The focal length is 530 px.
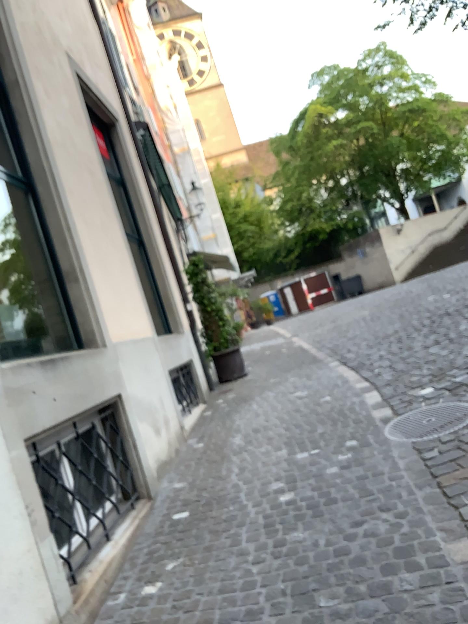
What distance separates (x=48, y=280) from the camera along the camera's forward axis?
4.29m

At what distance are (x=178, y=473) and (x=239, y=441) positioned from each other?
2.15ft

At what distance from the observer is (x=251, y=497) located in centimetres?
356

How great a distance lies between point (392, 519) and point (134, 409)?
238cm

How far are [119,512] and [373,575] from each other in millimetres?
1905

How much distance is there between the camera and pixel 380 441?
3910 mm

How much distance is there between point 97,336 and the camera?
4.11 metres

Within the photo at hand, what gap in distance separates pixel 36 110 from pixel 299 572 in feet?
12.7

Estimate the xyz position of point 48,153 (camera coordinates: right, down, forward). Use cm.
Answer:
(-148, -124, 419)

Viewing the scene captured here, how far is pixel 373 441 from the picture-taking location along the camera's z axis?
395 centimetres

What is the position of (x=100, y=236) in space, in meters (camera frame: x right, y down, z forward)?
(-1.23, -0.67, 4.83)

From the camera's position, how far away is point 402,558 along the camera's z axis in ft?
7.83

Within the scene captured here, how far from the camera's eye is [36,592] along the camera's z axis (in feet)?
7.60

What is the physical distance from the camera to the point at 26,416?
2.65m

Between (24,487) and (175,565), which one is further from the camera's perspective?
(175,565)

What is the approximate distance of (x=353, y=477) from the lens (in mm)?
3385

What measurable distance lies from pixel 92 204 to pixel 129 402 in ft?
6.24

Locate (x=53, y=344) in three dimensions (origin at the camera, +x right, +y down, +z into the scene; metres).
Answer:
(-1.46, 0.27, 4.25)

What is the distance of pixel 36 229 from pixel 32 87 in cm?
117
